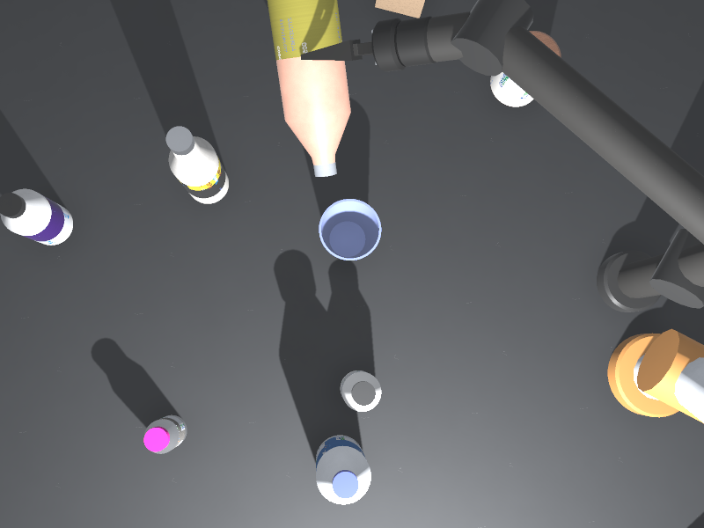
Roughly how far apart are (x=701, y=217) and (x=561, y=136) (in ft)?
1.260

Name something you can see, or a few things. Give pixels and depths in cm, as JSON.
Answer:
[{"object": "bottle", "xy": [165, 434], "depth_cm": 94.1}, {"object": "cup", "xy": [349, 229], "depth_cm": 108.0}]

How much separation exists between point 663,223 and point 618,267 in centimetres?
11.7

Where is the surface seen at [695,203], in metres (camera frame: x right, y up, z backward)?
(0.351, 0.062, -0.763)

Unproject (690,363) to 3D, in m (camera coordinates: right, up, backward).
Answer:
(0.411, -0.121, -0.906)

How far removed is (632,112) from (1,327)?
97.1 cm

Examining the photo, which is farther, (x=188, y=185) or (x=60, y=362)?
(x=60, y=362)

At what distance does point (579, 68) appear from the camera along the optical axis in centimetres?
112.9

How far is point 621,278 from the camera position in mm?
1044

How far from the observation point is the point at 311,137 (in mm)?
965

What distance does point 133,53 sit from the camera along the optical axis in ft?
3.604

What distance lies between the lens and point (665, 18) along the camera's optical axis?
1.145 metres

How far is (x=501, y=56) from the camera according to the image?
0.829 m

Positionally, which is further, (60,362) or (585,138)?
(60,362)

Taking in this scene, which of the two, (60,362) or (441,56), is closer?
(441,56)

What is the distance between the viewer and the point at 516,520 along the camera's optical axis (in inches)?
41.28

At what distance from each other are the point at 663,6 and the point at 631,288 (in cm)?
45.7

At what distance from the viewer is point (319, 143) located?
3.185 feet
